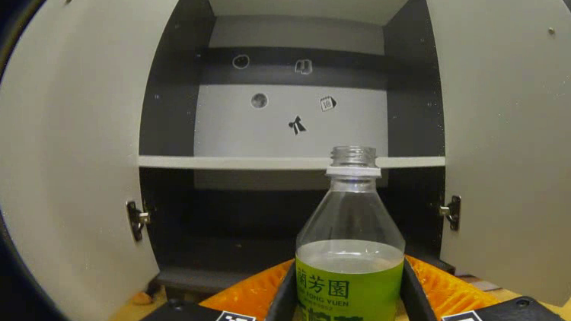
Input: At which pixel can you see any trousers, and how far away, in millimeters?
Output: Trousers not visible
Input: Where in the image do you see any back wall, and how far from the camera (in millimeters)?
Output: (298,111), 575 millimeters
